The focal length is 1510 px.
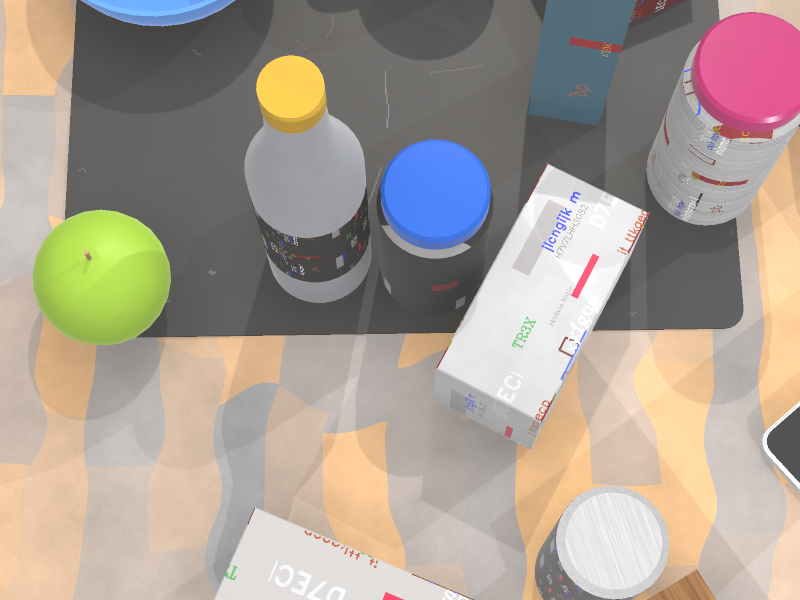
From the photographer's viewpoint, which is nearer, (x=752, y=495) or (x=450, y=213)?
(x=450, y=213)

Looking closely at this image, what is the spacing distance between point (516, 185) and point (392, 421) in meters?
0.160

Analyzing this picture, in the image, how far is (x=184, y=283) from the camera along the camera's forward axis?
878mm

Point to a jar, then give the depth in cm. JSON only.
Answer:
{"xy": [434, 225], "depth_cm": 75.2}

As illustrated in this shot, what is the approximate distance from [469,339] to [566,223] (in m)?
0.083

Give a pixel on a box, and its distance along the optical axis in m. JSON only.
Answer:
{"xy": [537, 306], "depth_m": 0.796}

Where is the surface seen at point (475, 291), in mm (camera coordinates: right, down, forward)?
(43, -5, 866)

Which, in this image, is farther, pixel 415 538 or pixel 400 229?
pixel 415 538

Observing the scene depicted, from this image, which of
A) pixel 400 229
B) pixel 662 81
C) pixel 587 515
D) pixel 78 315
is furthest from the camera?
pixel 662 81

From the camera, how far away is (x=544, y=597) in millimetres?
814

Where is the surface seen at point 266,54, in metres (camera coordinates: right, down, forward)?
(-0.081, -0.150, 0.920)

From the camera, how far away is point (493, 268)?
31.58 inches

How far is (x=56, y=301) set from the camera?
2.669ft

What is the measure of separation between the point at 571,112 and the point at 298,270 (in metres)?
0.198

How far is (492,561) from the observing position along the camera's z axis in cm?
83.3

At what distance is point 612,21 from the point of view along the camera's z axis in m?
0.778

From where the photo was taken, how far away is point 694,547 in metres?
0.834

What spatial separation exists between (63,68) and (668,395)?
16.24 inches

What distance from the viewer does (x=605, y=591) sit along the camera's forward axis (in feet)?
2.285
